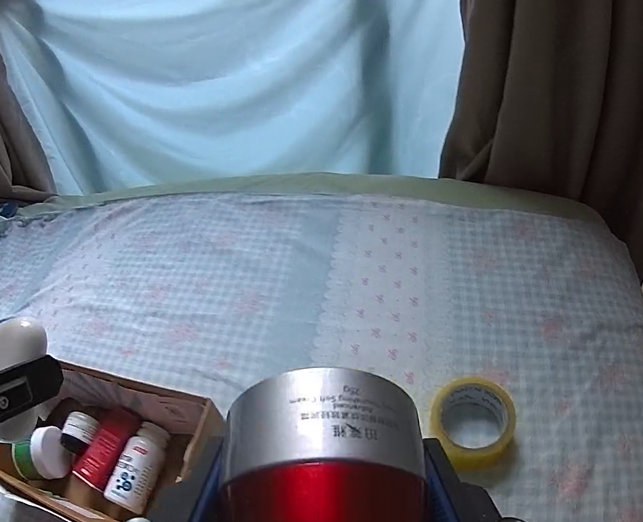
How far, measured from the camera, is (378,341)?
1.701 ft

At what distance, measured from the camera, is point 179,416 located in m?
0.419

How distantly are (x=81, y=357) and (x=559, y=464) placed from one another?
67.8 centimetres

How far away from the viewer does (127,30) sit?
0.876m

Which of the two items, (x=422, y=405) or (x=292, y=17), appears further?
(x=292, y=17)

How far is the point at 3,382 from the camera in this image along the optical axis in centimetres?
12.3

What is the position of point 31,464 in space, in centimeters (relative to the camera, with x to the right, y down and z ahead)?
(-36.0, 22.9, 37.1)

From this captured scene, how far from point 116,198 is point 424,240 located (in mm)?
706

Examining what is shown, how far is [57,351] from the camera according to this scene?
579mm

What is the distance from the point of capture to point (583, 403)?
40.3 centimetres

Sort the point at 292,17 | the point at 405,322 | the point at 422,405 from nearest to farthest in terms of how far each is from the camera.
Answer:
the point at 422,405, the point at 405,322, the point at 292,17

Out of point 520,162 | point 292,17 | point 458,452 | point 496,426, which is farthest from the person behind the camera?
point 292,17

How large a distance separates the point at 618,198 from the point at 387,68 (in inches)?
22.41

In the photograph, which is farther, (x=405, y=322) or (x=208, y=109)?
(x=208, y=109)

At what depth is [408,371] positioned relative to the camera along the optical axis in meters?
0.480

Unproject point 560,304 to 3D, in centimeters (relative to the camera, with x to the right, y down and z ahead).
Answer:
(34.0, 4.7, 52.0)

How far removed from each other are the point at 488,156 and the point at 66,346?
83.5 centimetres

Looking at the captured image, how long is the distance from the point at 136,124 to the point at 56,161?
417 mm

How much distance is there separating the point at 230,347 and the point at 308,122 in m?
0.653

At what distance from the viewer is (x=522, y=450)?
38.0 centimetres

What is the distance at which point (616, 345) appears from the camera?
459 millimetres

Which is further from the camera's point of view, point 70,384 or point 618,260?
point 618,260

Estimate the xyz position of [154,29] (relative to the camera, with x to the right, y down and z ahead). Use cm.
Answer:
(-40.6, -60.6, 87.1)
